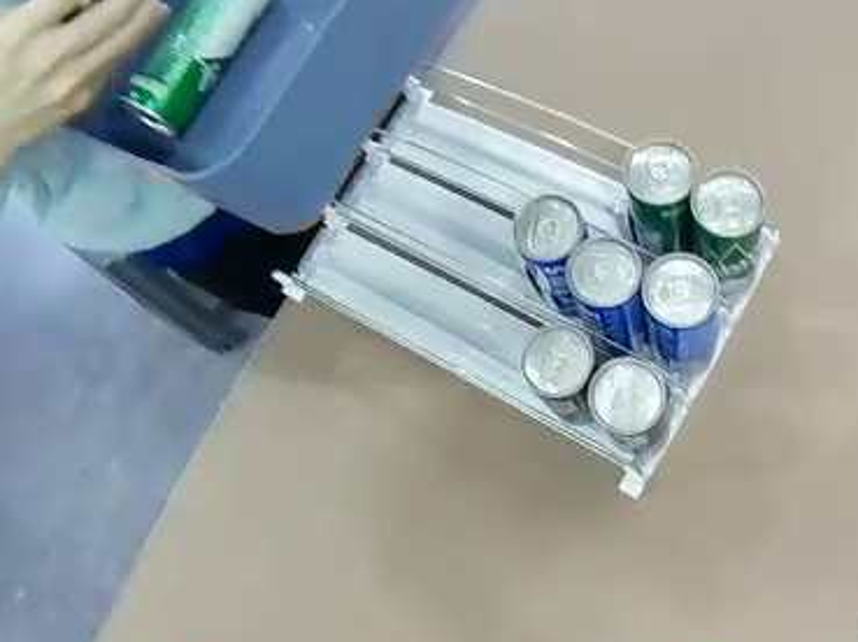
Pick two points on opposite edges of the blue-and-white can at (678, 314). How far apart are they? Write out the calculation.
Physical span ≈ 4.7 cm
Edge pixels: (647, 314), (717, 314)
Apparent span = 717 - 647 = 70 px
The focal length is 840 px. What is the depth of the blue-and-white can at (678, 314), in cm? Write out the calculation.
Distance = focal length * physical span / apparent span = 840 * 4.7 / 70 = 56.4 cm
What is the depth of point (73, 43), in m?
0.399
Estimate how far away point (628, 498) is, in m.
0.662
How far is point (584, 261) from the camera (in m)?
0.560
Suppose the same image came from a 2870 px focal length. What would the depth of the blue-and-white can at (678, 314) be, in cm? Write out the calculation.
Distance = focal length * physical span / apparent span = 2870 * 4.7 / 70 = 192.7 cm
